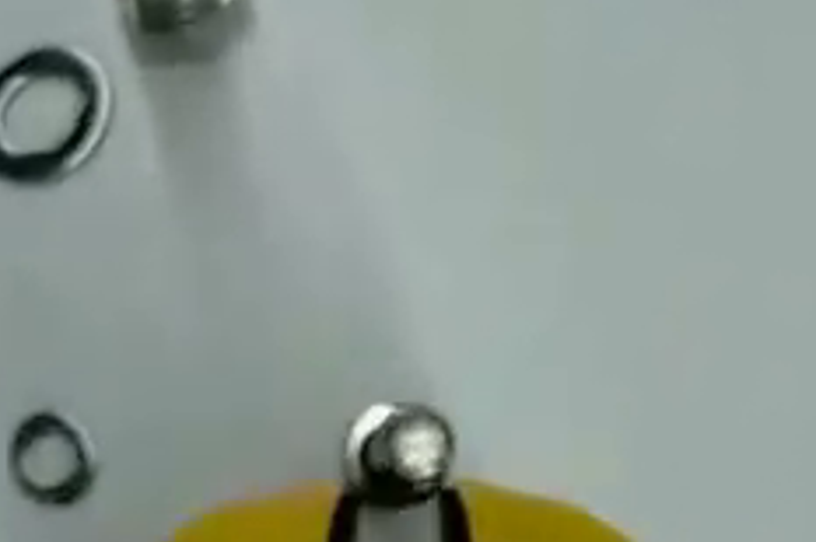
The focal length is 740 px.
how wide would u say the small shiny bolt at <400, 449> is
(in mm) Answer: ~20 mm
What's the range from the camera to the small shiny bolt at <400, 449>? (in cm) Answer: ~13.1 cm
